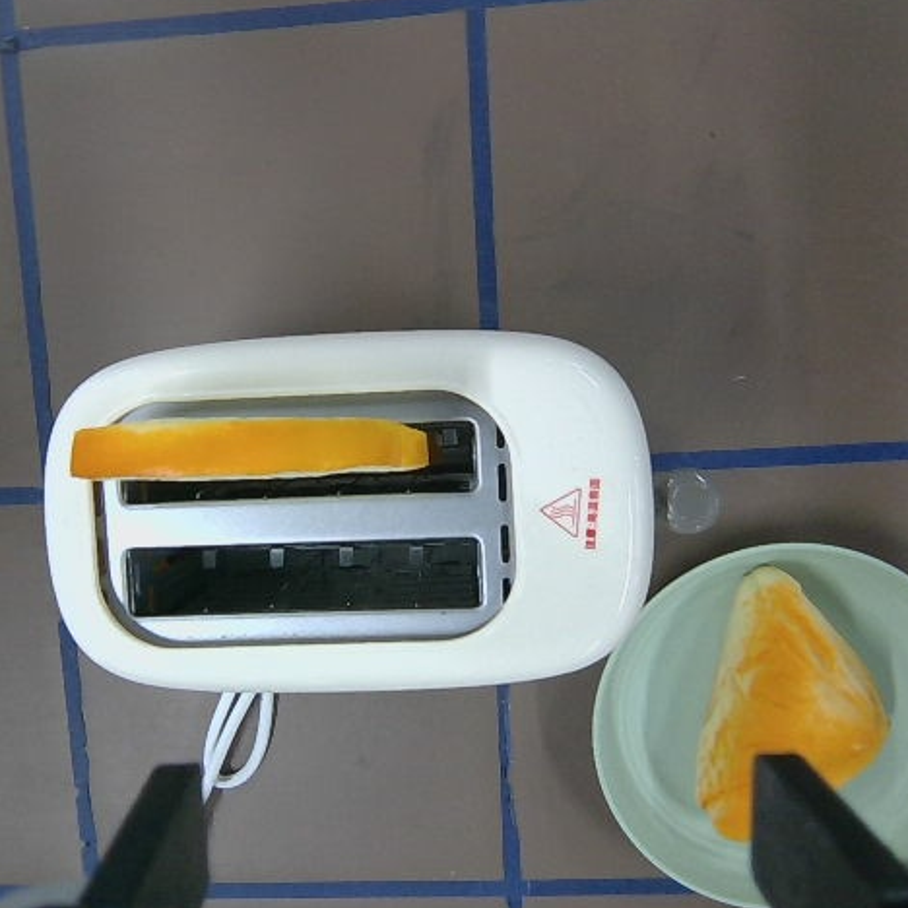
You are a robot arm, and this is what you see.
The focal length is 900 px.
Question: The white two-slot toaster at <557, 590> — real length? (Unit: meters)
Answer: 0.219 m

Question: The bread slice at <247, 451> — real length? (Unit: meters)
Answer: 0.102 m

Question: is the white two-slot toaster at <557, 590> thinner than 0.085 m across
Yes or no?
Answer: no

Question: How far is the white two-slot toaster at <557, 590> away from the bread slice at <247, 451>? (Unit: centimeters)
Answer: 14.2 cm

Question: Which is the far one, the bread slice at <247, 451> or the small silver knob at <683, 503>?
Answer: the small silver knob

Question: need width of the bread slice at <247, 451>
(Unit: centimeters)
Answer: 1.4 cm

